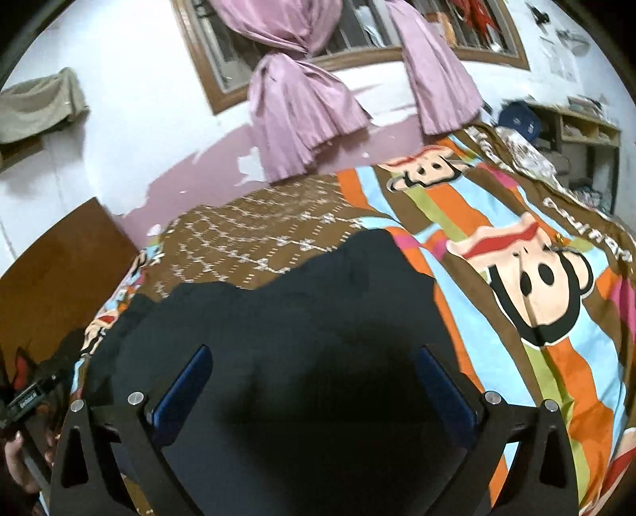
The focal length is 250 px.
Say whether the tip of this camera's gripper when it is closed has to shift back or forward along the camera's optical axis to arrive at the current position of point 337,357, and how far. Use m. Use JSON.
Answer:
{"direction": "forward", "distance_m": 0.041}

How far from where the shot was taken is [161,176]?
971mm

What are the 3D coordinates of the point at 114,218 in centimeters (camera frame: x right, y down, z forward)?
(-118.9, -34.1, 105.7)

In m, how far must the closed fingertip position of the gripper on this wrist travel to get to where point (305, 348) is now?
0.058

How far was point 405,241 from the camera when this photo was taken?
0.373 metres

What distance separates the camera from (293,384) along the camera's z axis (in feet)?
0.535

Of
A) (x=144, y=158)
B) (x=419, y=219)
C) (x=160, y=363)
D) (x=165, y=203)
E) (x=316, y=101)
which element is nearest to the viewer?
(x=160, y=363)

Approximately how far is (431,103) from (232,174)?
94.2 cm

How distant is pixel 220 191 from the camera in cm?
105.4

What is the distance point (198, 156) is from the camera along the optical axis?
93.9 centimetres

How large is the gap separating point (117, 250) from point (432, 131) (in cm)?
167.0

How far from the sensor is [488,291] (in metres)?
0.280

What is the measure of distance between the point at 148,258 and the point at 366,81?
1.189 metres

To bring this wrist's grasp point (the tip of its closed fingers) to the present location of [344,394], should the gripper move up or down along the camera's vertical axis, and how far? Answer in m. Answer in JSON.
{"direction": "down", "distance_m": 0.044}

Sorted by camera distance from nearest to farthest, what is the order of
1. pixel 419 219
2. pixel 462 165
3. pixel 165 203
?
pixel 419 219 → pixel 462 165 → pixel 165 203

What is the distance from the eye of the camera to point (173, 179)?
990 millimetres

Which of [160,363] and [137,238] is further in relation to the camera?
[137,238]

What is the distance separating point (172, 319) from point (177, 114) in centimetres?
105.9

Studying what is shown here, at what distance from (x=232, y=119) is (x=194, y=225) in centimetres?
50.1

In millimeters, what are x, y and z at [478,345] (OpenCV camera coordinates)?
(185, 78, 221)

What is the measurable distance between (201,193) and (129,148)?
0.503 m

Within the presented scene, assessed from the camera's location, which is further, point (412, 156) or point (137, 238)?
point (137, 238)

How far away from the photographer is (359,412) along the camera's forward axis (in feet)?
0.452

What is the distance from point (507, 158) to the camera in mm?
591

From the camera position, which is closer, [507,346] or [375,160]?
[507,346]

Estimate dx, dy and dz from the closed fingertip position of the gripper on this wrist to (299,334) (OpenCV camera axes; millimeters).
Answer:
(-13, 11, 65)

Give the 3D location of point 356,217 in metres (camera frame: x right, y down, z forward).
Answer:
(0.082, -0.112, 0.455)
